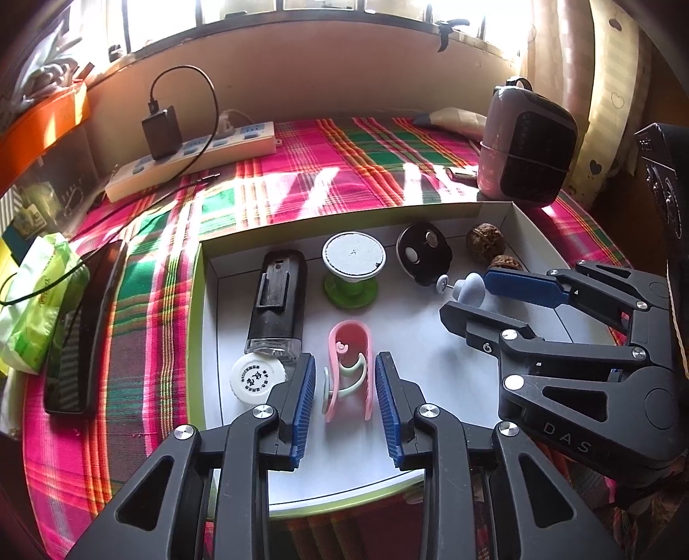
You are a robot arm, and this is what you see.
Q: Is the white tray at pixel <431, 366> more remote from the camera than the point at <496, 440>? Yes or no?
A: Yes
Q: Which one is more distant from the lens: the point at <248, 374> or the point at <328, 279>?
A: The point at <328, 279> is farther.
Q: Measured from the camera, is the round white cap at pixel <257, 380> farther than the point at <339, 222>? Yes or no?
A: No
Q: Please compare the point at <302, 133> and the pink clip at pixel <349, 371> and say which is nearer to the camera.
A: It looks like the pink clip at pixel <349, 371> is nearer.
Q: the point at <557, 263> or the point at <156, 374> nearer to camera
A: The point at <156, 374>, by the look of it.
Q: Give me the direct distance from the white tray at pixel <431, 366> to the round white cap at pixel <257, 380>.
A: ~9.0 centimeters
